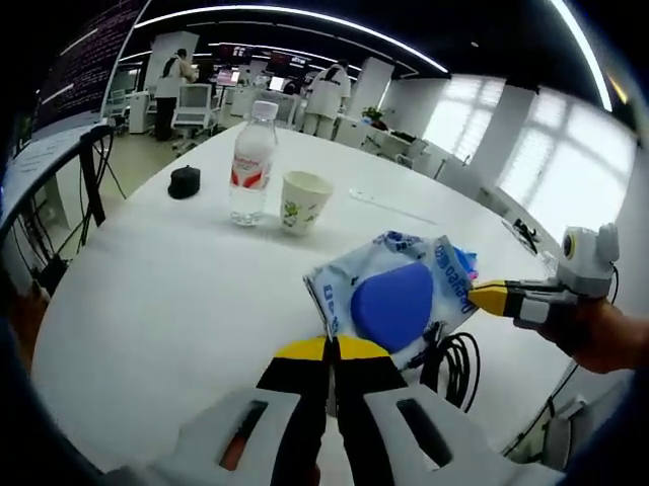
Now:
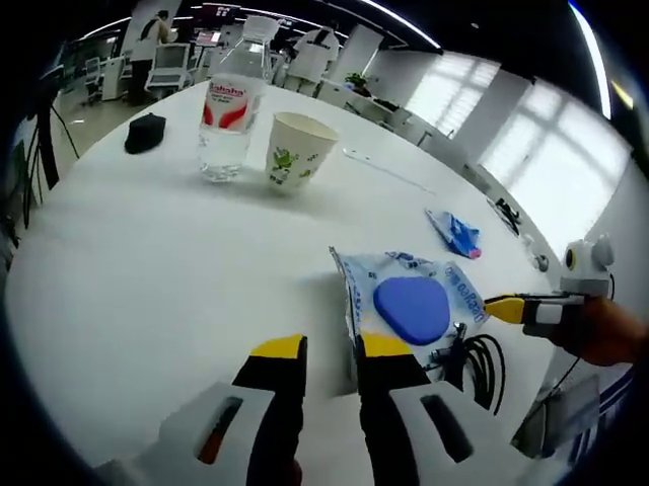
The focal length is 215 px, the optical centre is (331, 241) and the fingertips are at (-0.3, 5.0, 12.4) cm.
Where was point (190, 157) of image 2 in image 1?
[221, 204]
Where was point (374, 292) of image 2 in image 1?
[353, 296]
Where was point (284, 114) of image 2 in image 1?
[291, 174]
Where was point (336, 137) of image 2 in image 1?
[331, 190]
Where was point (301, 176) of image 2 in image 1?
[306, 221]
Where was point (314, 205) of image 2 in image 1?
[322, 242]
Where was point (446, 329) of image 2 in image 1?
[426, 325]
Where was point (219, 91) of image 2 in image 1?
[241, 162]
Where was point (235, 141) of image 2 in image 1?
[255, 196]
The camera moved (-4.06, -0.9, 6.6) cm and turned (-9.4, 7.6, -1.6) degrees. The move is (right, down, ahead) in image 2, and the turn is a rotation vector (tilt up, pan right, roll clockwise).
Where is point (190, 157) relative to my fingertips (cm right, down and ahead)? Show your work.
Match in image 1: (221, 204)
Lens distortion: too large to triangulate
Depth ≈ 21.1 cm
Right of the camera ≈ -17.8 cm
Down from the camera ≈ -10.6 cm
Offset = (right, down, depth) - fingertips = (-17.8, -10.6, 21.1) - (-0.3, 5.0, 12.4) = (-17.5, -15.6, 8.7) cm
Between the fingers? no
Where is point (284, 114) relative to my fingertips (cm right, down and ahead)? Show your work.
Match in image 1: (291, 174)
Lens distortion: too large to triangulate
Depth ≈ 20.2 cm
Right of the camera ≈ -5.2 cm
Down from the camera ≈ -13.9 cm
Offset = (right, down, depth) - fingertips = (-5.2, -13.9, 20.2) - (-0.3, 5.0, 12.4) = (-4.9, -18.9, 7.8) cm
Between the fingers? no
